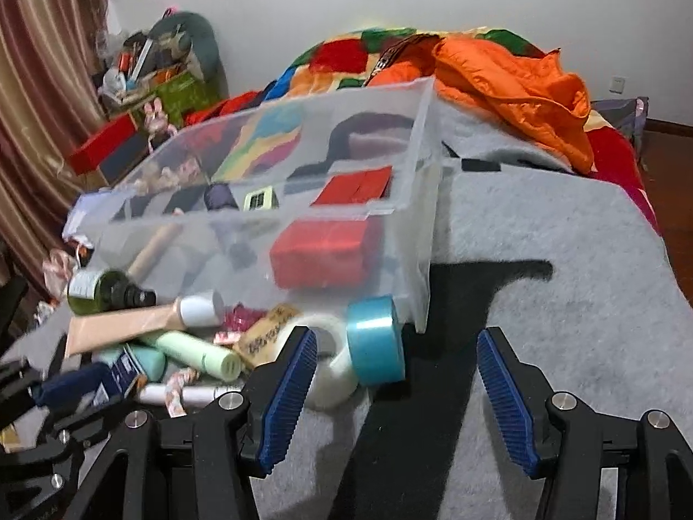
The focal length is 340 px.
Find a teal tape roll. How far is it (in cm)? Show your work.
Pixel: (371, 321)
Endpoints: (368, 299), (381, 383)
Apparent span = sqrt((381 - 368)**2 + (383 - 299)**2) = 85 px
Real span ~ 3.6 cm
Depth = focal length * real span / apparent span = 340 * 3.6 / 85 = 14.4 cm
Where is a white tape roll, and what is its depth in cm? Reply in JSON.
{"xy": [334, 380], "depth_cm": 13.0}
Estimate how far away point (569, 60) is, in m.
1.392
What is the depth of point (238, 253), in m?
0.154
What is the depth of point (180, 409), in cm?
12.7
